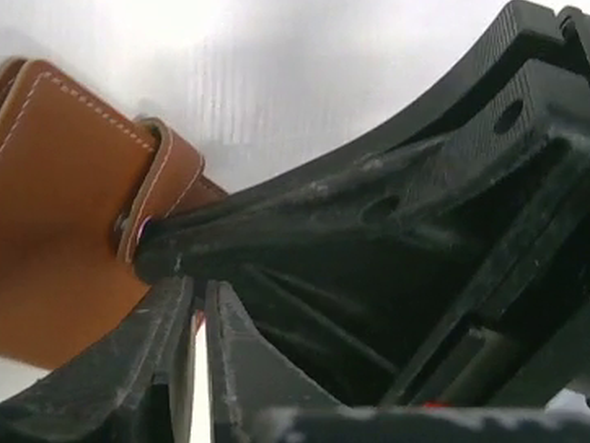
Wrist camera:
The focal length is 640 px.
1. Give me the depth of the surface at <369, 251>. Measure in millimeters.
152
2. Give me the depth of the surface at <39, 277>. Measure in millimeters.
168
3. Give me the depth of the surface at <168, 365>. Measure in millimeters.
94
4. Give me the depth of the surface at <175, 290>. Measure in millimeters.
130
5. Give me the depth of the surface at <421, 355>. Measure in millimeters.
157
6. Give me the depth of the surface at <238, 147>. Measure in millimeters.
225
